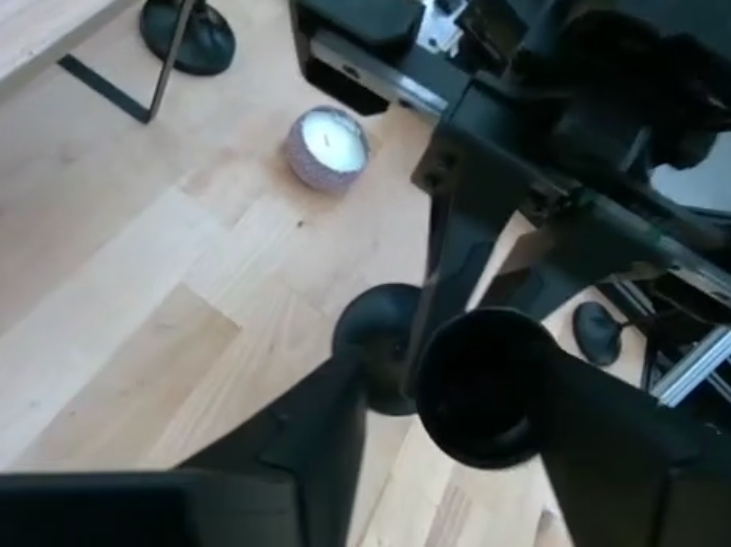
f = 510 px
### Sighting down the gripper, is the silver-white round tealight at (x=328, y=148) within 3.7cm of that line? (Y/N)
N

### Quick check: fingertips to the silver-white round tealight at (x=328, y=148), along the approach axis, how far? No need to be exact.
11in

